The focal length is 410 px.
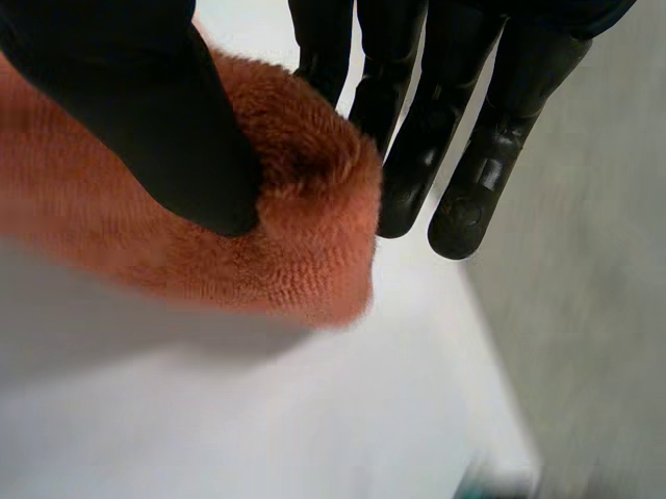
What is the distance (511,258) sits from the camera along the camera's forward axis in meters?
0.554

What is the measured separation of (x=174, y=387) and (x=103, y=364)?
3.2 cm

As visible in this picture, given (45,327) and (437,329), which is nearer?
(45,327)

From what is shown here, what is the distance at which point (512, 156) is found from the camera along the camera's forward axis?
0.117 metres

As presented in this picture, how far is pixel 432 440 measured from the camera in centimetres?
34.6

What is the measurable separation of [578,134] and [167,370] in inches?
21.06

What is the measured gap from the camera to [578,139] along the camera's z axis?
504mm

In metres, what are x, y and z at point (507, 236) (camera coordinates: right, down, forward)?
(0.241, -0.013, 0.554)

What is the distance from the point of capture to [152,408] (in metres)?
0.168

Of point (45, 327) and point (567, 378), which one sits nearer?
point (45, 327)

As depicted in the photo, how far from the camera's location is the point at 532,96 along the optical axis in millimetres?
108

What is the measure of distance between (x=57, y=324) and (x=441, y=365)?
13.98 inches

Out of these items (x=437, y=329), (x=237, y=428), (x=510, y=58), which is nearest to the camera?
(x=510, y=58)

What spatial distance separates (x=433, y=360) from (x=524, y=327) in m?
0.217

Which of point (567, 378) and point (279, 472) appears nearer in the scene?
point (279, 472)

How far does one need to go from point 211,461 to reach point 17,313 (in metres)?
0.100

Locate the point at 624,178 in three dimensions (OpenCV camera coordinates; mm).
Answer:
(350, -80, 481)

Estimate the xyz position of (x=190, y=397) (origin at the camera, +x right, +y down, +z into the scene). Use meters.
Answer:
(-0.062, 0.068, 0.183)

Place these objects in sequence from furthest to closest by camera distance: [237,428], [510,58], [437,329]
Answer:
[437,329] → [237,428] → [510,58]

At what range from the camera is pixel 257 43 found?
0.342 metres

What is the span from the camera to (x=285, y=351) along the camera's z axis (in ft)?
0.791

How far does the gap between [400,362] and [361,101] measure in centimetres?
26.5

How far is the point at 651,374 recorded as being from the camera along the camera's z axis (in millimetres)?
480
